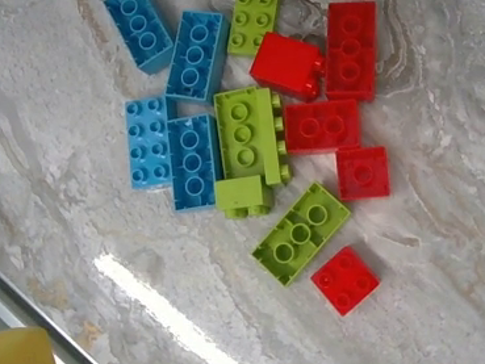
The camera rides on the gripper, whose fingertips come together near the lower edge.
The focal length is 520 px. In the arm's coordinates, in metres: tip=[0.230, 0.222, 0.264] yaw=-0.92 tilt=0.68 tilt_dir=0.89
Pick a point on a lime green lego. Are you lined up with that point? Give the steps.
Lime green lego: at (317, 214)
Spot straight below the gripper: (375, 287)
Offset right in the image ≈ -0.035 m
Offset up in the image ≈ 0.046 m
Image right, in the arm's axes = (cos(yaw), sin(yaw)) = (cos(-0.92), sin(-0.92)) = (0.606, -0.796)
Image up, in the arm's axes = (-sin(yaw), cos(yaw)) = (0.796, 0.606)
Move = offset right × image right + offset up × image up = -0.035 × (0.606, -0.796) + 0.046 × (0.796, 0.606) = (0.015, 0.056) m
Target = tip + move = (0.230, 0.222) + (0.015, 0.056) = (0.245, 0.278) m
Distance to move = √(0.015² + 0.056²) = 0.058 m
Lined up (within 0.02 m)? 0.058 ≥ 0.02, so no
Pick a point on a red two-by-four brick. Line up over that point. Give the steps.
Red two-by-four brick: at (343, 280)
Spot straight below the gripper: (375, 287)
Offset right in the image ≈ -0.019 m
Offset up in the image ≈ 0.005 m
Image right, in the arm's axes = (cos(yaw), sin(yaw)) = (cos(-0.92), sin(-0.92)) = (0.606, -0.796)
Image up, in the arm's axes = (-sin(yaw), cos(yaw)) = (0.796, 0.606)
Move = offset right × image right + offset up × image up = -0.019 × (0.606, -0.796) + 0.005 × (0.796, 0.606) = (-0.008, 0.018) m
Target = tip + move = (0.230, 0.222) + (-0.008, 0.018) = (0.222, 0.240) m
Distance to move = √((-0.008)² + 0.018²) = 0.01970 m
Lined up before moving (within 0.02 m)? 0.01970 < 0.02, so yes
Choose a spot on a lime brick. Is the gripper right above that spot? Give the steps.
Lime brick: at (243, 197)
Spot straight below the gripper: (375, 287)
Offset right in the image ≈ -0.080 m
Offset up in the image ≈ 0.057 m
Image right, in the arm's axes = (cos(yaw), sin(yaw)) = (cos(-0.92), sin(-0.92)) = (0.606, -0.796)
Image up, in the arm's axes = (-sin(yaw), cos(yaw)) = (0.796, 0.606)
Move = offset right × image right + offset up × image up = -0.080 × (0.606, -0.796) + 0.057 × (0.796, 0.606) = (-0.003, 0.098) m
Target = tip + move = (0.230, 0.222) + (-0.003, 0.098) = (0.227, 0.320) m
Distance to move = √((-0.003)² + 0.098²) = 0.098 m
Lined up (within 0.02 m)? 0.098 ≥ 0.02, so no
